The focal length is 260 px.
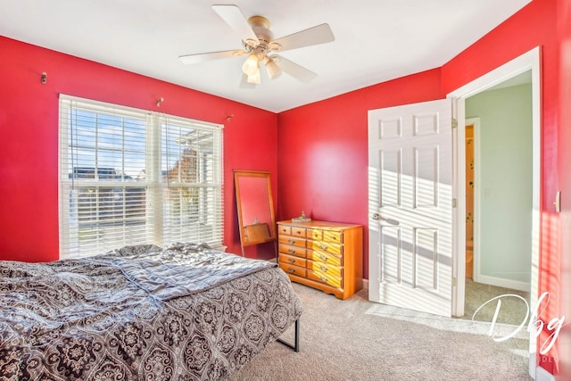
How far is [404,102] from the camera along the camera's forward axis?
2.94 m

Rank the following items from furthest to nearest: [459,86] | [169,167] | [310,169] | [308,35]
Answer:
[310,169] → [169,167] → [459,86] → [308,35]

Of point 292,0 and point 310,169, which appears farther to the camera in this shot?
point 310,169

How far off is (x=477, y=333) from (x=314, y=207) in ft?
7.27

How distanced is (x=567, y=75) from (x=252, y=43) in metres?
1.78

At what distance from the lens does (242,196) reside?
3.72 m

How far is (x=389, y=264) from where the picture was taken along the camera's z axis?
9.34 feet

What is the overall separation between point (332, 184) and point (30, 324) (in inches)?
122

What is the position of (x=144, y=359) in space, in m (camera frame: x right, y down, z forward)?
(-0.62, 0.74, 1.16)

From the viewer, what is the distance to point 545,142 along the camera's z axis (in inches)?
63.4

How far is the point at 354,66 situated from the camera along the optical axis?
105 inches

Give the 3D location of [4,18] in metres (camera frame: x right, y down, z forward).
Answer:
(-2.00, -1.23, 1.87)

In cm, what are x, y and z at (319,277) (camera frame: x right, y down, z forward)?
(42, 105, 317)

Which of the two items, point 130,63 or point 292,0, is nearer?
point 292,0

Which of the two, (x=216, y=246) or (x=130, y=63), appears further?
(x=216, y=246)

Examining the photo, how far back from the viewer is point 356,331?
232 cm

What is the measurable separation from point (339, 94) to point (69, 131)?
299cm

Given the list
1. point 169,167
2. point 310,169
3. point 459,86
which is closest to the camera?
point 459,86

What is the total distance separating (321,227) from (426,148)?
1.41 meters

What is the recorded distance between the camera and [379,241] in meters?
2.90

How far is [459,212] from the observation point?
250 cm

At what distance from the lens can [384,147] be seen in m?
2.85

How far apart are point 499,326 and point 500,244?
4.39 ft
